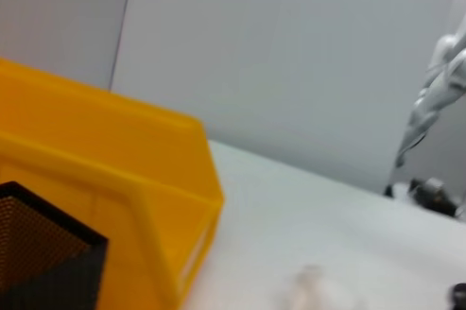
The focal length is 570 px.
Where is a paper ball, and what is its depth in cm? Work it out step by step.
Pixel: (324, 307)
Edges: (288, 300), (362, 300)
Span in pixels = 362 − 288 = 74 px
Actual span ≈ 5.4 cm
Distance = focal length × actual span ÷ span in pixels = 570 × 5.4 ÷ 74 = 41.6 cm
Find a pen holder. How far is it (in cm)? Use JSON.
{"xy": [3, 269], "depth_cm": 32.2}
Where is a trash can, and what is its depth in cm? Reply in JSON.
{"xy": [89, 164], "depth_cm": 32.9}
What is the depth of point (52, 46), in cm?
63.1
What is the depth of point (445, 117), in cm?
251.0
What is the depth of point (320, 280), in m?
0.437
